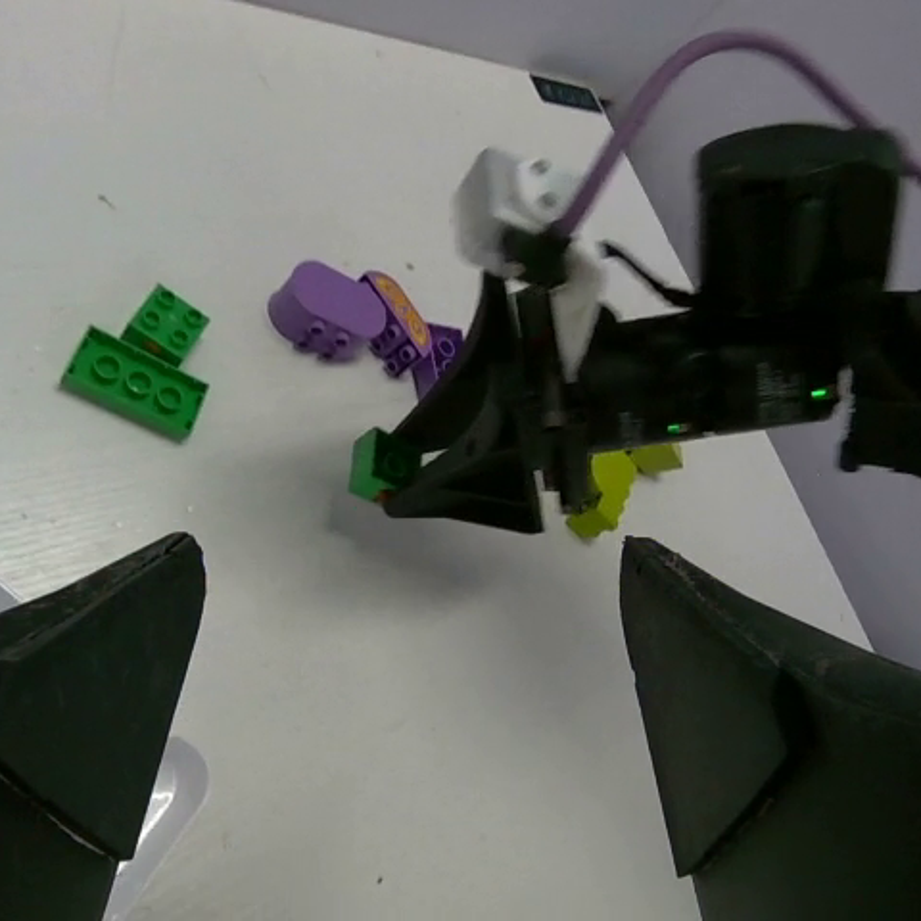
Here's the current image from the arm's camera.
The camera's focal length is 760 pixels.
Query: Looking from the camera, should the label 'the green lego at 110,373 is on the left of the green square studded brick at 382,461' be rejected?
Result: No
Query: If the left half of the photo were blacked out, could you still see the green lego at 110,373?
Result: No
